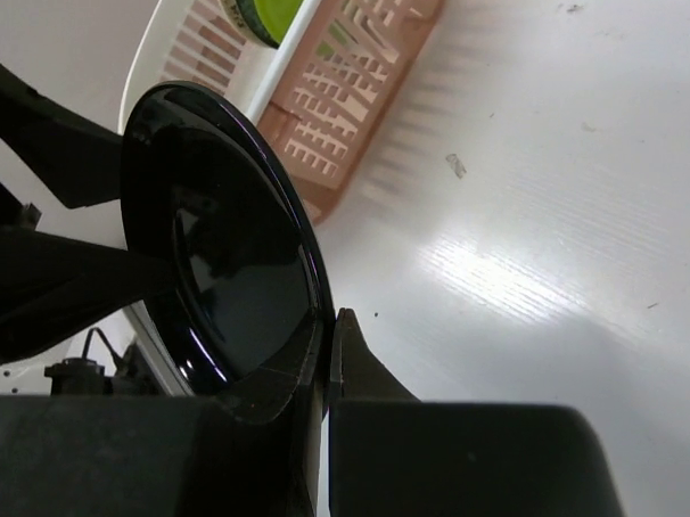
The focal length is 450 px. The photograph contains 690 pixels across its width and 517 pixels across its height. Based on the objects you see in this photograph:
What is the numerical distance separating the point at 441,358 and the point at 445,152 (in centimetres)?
19.9

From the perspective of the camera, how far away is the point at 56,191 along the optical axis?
0.814ft

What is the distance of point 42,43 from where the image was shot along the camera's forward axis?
0.639 metres

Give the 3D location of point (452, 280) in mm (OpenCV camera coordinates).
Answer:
(97, 20, 401)

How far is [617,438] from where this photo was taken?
0.296 metres

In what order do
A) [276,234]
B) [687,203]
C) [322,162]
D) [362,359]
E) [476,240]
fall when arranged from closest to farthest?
[362,359] < [276,234] < [687,203] < [476,240] < [322,162]

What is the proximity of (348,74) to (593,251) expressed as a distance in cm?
26.8

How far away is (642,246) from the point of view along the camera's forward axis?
0.314 m

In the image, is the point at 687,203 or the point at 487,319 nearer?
the point at 687,203

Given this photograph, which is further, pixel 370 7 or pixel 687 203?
pixel 370 7

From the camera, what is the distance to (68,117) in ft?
0.749

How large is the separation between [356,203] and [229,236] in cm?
31.1

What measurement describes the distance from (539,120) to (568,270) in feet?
0.452

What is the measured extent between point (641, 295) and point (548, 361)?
80 mm

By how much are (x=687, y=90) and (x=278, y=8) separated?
390 millimetres

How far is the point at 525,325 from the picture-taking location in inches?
13.87

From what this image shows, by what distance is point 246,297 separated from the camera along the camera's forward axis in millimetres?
201

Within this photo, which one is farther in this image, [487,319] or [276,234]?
[487,319]

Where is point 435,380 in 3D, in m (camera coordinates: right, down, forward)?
(0.079, 0.107, 0.389)

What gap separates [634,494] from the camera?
0.928 ft

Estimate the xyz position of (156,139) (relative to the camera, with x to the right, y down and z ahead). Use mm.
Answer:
(-82, -52, 194)

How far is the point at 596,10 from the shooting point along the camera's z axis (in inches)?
14.90

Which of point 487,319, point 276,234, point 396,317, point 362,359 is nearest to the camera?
point 362,359
